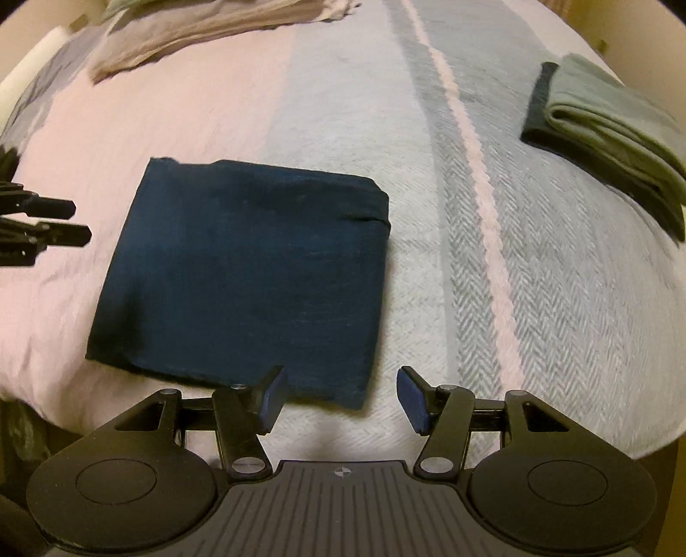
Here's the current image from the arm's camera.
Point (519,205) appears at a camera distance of 0.297 m.
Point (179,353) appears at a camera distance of 0.248 m.
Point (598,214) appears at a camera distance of 0.283 m.
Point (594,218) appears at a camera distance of 0.281 m.
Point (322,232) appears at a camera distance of 0.260 m.
